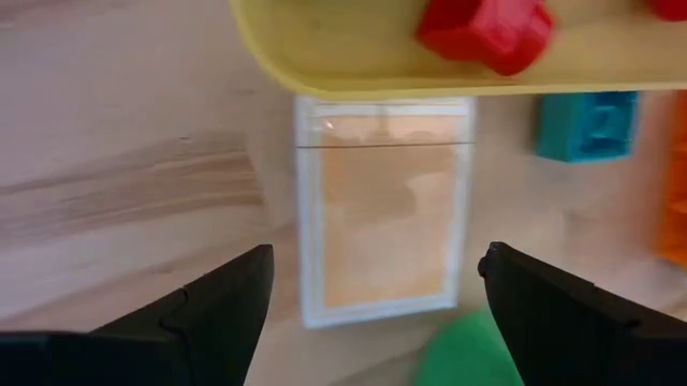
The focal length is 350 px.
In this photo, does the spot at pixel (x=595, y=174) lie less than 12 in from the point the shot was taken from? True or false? true
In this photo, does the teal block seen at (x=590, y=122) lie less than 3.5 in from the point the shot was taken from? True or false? false
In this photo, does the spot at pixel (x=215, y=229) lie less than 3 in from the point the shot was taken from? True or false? false
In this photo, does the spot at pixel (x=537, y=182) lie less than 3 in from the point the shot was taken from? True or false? false
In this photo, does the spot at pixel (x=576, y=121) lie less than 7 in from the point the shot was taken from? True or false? true
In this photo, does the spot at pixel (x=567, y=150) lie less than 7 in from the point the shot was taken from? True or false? true
